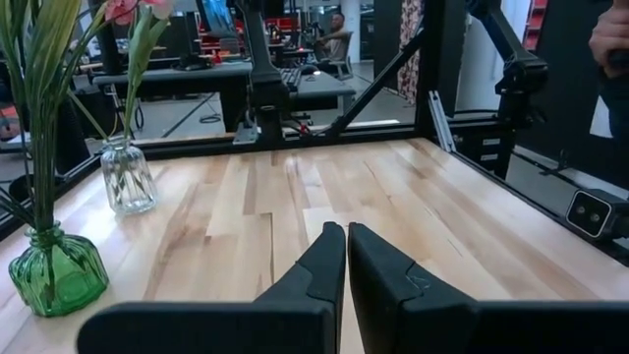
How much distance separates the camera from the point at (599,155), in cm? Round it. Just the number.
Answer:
244
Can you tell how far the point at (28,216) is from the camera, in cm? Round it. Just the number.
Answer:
28
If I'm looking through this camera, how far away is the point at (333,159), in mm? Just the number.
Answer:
648
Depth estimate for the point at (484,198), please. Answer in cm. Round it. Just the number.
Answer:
48
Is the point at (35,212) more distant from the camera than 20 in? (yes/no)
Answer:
no
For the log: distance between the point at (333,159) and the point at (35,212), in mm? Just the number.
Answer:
468
